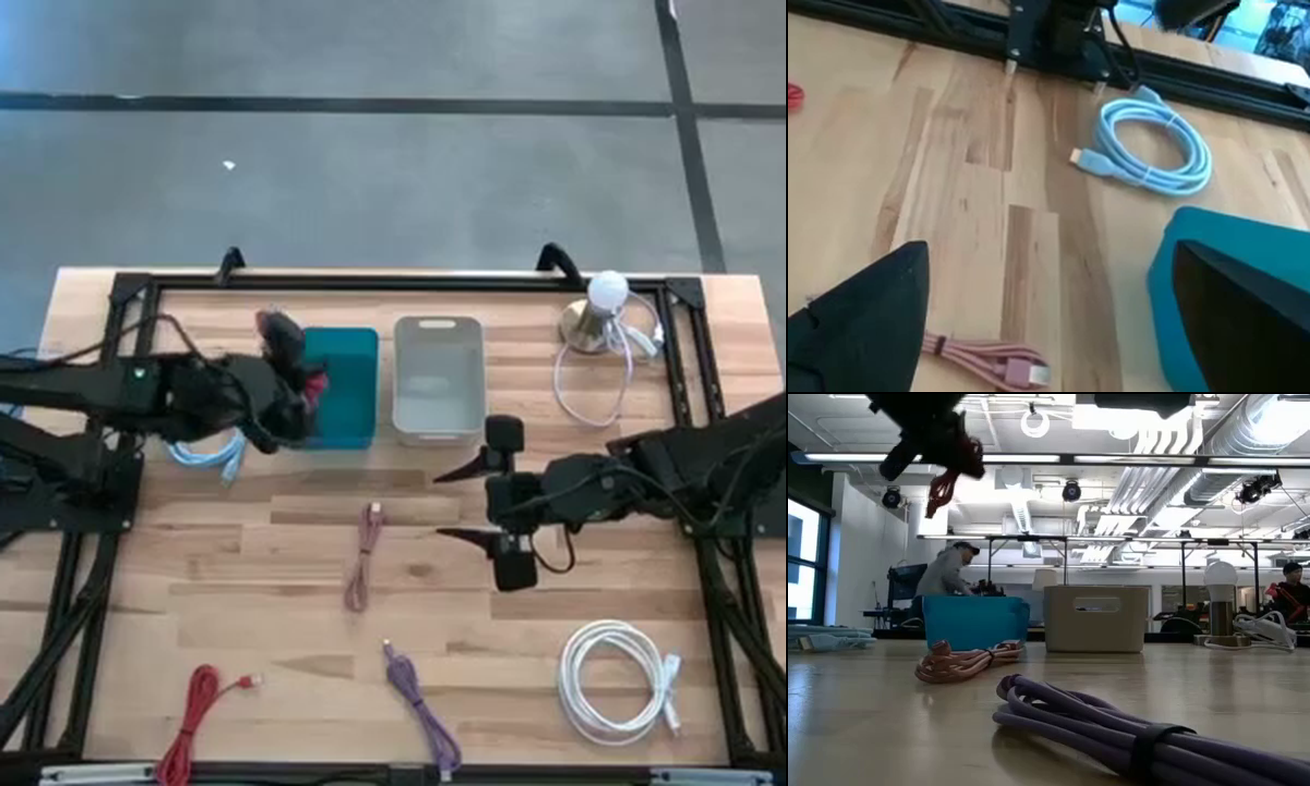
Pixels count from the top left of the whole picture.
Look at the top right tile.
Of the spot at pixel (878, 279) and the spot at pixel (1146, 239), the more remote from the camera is the spot at pixel (1146, 239).
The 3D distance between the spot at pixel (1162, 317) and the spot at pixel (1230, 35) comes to 107.7 inches.
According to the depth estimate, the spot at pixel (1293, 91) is 27.2 inches from the camera.
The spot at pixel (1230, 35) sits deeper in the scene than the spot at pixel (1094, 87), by 86.2 inches.
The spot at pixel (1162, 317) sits 15.2 inches from the camera.
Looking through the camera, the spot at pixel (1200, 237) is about 15.9 inches away.
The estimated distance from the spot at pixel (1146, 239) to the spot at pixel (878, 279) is 15.5 inches.
